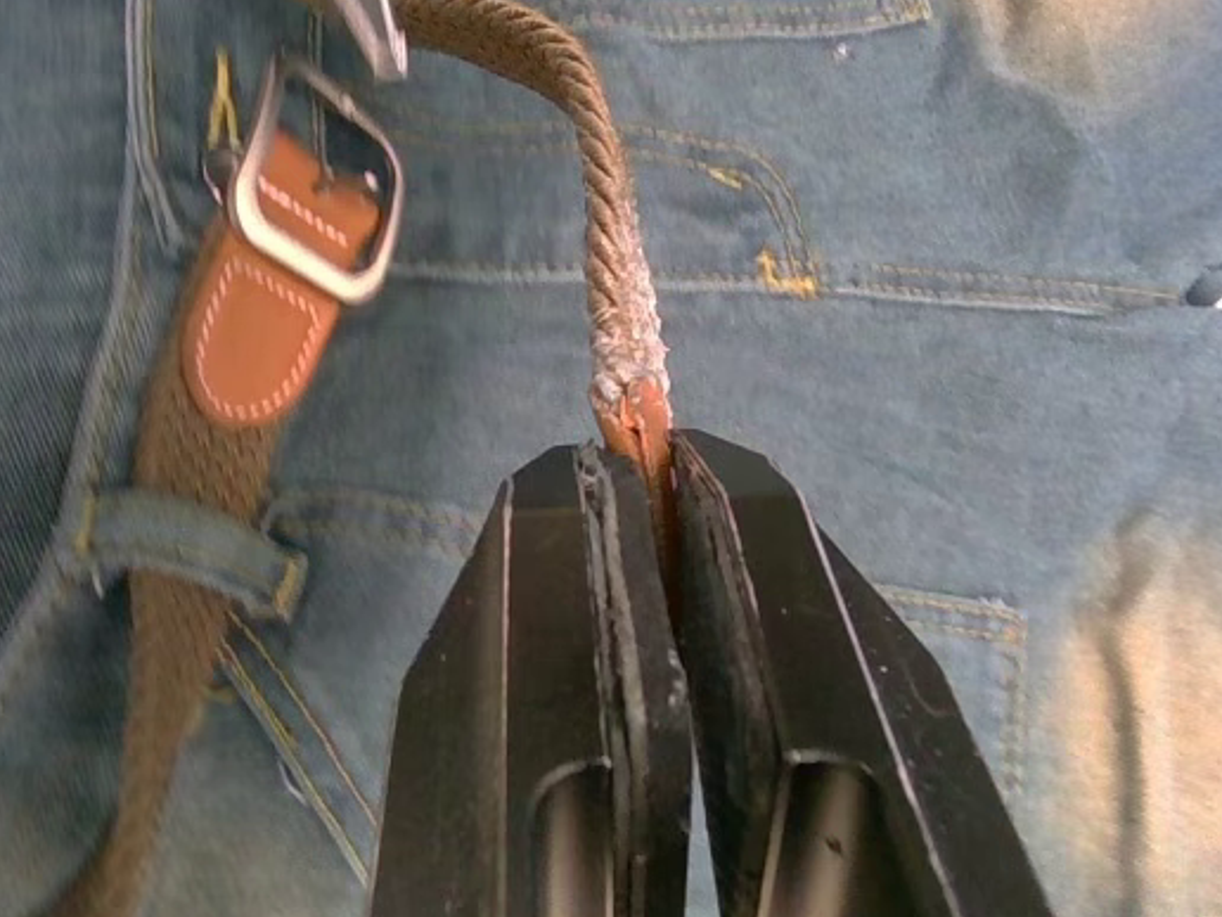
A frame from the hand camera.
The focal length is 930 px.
1. Does the silver buckle at x=339, y=283 fit in 70 mm of space side to side? (Y/N)
Y
2. Find the depth of the silver buckle at x=339, y=283. Answer in a sentence.
Seen from the camera, the silver buckle at x=339, y=283 lies at a depth of 189 mm.
